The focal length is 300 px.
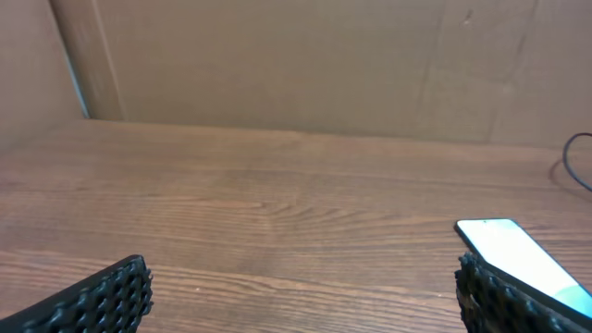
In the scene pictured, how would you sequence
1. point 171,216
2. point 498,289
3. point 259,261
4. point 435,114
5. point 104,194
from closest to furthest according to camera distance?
point 498,289, point 259,261, point 171,216, point 104,194, point 435,114

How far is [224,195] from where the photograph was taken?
424mm

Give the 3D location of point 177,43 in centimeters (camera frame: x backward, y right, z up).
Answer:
(-59.2, -23.7, 24.4)

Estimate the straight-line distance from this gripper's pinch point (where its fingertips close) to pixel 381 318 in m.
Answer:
0.212

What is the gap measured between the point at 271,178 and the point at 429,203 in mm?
230

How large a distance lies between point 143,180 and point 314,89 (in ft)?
1.140

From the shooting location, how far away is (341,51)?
550mm

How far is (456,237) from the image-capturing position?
358mm

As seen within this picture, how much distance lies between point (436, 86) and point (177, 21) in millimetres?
505

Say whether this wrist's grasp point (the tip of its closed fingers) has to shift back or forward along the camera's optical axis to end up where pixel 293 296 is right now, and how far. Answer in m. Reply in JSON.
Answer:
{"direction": "forward", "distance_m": 0.189}

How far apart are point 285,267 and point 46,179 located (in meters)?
0.402

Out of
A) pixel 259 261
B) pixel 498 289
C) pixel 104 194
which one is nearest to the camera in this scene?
pixel 498 289

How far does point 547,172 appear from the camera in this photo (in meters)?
0.495

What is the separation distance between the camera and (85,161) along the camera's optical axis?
19.87 inches

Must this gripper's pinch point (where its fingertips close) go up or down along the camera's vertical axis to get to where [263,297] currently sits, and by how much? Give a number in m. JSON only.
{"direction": "down", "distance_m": 0.089}

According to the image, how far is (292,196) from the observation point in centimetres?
42.5

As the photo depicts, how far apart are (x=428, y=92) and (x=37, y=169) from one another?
27.02 inches

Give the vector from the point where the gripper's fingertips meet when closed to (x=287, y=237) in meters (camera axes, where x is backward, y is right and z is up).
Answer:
(-0.258, -0.010, -0.049)

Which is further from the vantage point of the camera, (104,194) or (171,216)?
(104,194)

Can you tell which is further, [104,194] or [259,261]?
[104,194]

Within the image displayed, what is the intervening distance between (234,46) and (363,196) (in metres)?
0.377

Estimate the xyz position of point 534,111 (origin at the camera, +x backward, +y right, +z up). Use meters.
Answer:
(-0.557, 0.444, 0.104)

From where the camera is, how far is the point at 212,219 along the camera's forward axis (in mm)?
377

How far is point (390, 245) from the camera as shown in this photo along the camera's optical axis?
1.129 feet

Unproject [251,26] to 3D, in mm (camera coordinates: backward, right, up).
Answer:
(-552, -84, 259)

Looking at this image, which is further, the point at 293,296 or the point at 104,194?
the point at 104,194

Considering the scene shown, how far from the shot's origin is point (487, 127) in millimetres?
581
